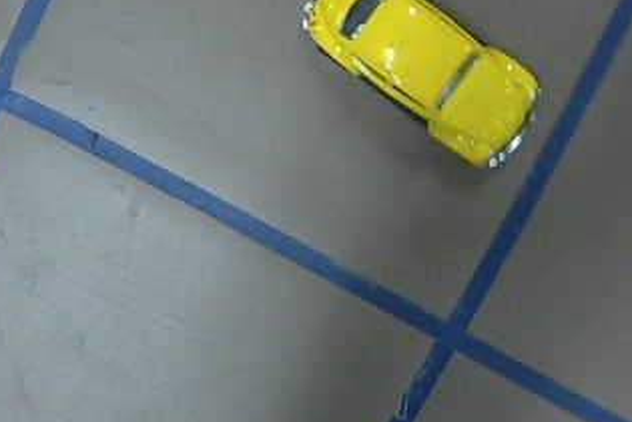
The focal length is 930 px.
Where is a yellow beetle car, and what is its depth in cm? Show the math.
Pixel: (472, 97)
Opposite edges: (392, 100), (450, 20)
Apparent span = √((450 − 392)² + (100 − 20)²) = 99 px
True span ≈ 4.2 cm
Depth = focal length × true span ÷ apparent span = 930 × 4.2 ÷ 99 = 39.5 cm
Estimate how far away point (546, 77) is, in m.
0.428
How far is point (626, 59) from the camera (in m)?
0.426
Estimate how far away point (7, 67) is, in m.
0.433
